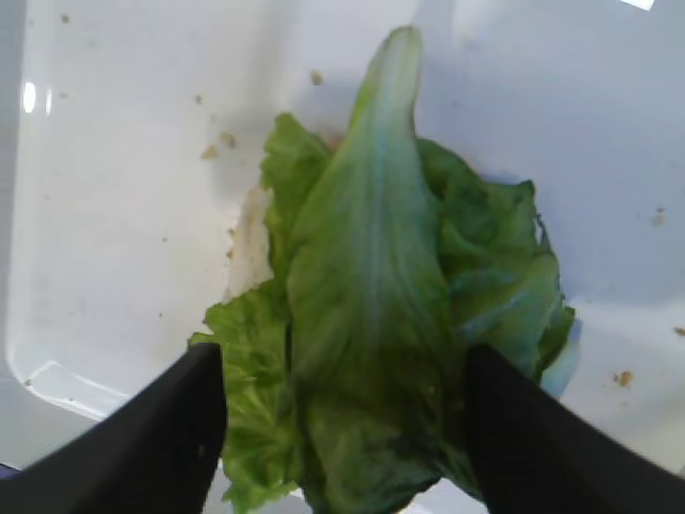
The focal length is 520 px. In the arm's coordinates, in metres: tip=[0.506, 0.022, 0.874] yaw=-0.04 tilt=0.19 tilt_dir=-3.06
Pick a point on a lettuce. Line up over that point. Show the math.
Lettuce: pixel (410, 261)
Where the gripper would land: (344, 385)
Gap right in the image ~ 0.013 m
Gap up in the image ~ 0.031 m
Image right, in the arm's axes = (cos(yaw), sin(yaw)) = (cos(-0.04), sin(-0.04)) = (0.999, -0.040)
Image up, in the arm's axes = (-sin(yaw), cos(yaw)) = (0.040, 0.999)
Move = gap right * image right + gap up * image up = 0.013 * (0.999, -0.040) + 0.031 * (0.040, 0.999) = (0.014, 0.030) m
Goal = tip + move = (0.506, 0.022) + (0.014, 0.030) = (0.520, 0.052) m
Distance to move = sqrt(0.014**2 + 0.030**2) = 0.033 m
Lined up before moving (within 0.02 m)? 0.033 >= 0.02, so no
